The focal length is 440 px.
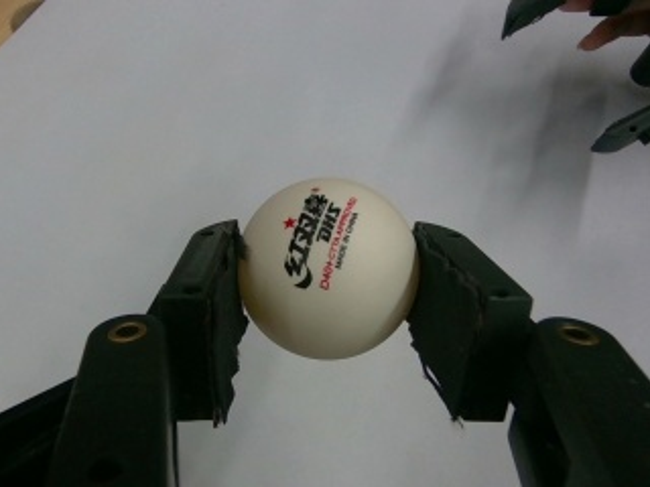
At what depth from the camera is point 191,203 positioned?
27.5 cm

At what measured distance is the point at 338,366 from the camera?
246 mm

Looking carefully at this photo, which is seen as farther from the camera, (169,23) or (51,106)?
(169,23)

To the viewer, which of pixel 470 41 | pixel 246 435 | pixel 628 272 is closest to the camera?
pixel 246 435

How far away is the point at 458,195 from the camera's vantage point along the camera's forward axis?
300 millimetres

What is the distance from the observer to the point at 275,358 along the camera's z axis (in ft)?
0.800

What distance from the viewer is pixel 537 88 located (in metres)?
0.345

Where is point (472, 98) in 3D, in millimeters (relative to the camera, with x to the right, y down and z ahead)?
(108, -107, 335)

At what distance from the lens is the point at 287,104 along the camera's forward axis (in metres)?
0.316

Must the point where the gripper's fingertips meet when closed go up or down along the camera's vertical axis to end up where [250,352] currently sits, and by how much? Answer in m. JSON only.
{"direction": "down", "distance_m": 0.054}

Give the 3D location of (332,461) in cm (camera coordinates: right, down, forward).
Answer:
(0.3, 11.3, 22.7)

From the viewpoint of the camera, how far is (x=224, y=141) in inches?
11.69

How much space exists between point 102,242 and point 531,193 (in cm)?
27.9

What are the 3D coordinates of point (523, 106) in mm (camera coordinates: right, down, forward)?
(144, -101, 337)

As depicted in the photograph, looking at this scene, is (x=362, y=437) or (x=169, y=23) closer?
(x=362, y=437)

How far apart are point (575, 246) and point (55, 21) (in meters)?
0.411

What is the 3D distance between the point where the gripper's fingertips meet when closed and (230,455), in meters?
0.157

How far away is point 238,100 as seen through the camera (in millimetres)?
313

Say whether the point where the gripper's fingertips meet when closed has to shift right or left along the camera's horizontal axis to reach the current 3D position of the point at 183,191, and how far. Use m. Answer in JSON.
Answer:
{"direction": "left", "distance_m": 0.092}

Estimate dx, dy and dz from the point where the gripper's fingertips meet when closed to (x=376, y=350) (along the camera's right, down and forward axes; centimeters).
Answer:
(2.9, 5.4, 14.0)

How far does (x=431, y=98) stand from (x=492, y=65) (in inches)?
2.42

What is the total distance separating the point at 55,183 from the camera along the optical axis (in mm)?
269

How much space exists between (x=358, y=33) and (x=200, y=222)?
202mm

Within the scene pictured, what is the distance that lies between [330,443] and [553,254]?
0.595 ft

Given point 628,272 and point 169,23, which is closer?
point 628,272

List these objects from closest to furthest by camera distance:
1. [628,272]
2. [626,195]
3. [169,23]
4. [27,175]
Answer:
[27,175], [628,272], [626,195], [169,23]

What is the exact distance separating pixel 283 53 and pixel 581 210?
237mm
